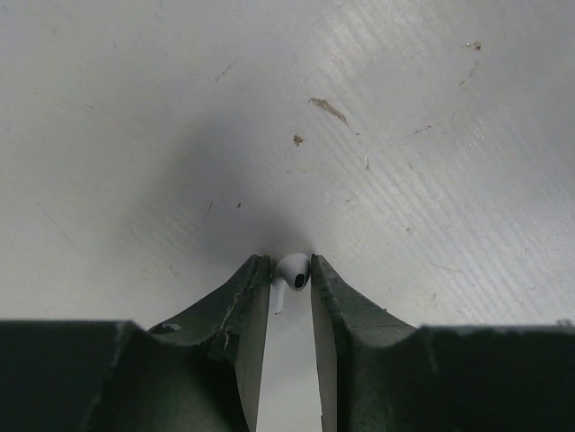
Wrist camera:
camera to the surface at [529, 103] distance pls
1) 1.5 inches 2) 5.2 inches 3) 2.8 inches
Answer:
2
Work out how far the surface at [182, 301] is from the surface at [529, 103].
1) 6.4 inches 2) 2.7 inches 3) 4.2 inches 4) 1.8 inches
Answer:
1
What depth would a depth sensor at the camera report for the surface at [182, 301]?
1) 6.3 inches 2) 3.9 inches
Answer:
1
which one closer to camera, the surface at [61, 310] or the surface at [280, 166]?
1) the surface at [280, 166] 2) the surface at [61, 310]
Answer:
1
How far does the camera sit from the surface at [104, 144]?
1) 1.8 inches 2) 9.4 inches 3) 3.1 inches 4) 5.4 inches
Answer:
4
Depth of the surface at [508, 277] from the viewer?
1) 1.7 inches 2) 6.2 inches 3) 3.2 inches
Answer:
2
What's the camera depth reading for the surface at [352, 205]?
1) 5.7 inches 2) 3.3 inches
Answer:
1
